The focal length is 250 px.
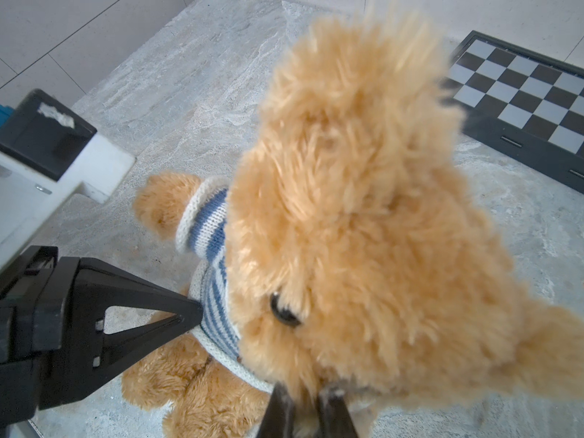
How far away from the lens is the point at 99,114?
454mm

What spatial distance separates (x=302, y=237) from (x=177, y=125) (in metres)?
0.418

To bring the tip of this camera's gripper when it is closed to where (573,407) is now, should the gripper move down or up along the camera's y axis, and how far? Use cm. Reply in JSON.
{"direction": "down", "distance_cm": 9.5}

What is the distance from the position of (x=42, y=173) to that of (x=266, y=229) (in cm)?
12.1

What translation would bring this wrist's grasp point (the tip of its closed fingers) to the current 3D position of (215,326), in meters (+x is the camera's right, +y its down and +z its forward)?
(-0.053, 0.011, 0.074)

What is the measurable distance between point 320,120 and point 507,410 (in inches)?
11.41

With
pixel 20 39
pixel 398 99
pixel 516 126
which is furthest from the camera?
pixel 20 39

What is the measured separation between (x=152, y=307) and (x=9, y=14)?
22.76 inches

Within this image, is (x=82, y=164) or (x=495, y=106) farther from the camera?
(x=495, y=106)

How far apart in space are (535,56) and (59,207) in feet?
1.670

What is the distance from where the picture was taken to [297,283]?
70 mm

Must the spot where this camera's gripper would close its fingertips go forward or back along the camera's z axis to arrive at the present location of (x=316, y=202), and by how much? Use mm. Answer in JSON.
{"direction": "back", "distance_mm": 25}

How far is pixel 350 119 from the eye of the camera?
61 mm

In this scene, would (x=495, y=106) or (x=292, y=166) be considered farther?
(x=495, y=106)

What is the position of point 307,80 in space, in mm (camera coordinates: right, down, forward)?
(4, -34, 66)

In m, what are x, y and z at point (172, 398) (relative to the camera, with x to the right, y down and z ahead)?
(-0.098, 0.138, 0.197)

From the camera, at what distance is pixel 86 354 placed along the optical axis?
133 mm

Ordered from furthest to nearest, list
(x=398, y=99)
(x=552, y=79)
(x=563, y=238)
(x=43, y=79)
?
(x=43, y=79) > (x=552, y=79) > (x=563, y=238) > (x=398, y=99)

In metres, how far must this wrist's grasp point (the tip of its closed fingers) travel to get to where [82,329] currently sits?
0.120

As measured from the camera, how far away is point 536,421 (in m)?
0.192

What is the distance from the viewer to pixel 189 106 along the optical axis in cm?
43.1

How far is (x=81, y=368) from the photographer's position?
0.432 ft

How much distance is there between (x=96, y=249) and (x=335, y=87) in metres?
0.386

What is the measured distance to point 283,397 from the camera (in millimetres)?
68

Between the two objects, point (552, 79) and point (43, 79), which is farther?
point (43, 79)

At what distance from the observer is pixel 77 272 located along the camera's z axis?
0.461 feet

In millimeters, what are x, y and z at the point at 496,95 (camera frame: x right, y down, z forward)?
(252, -141, 304)
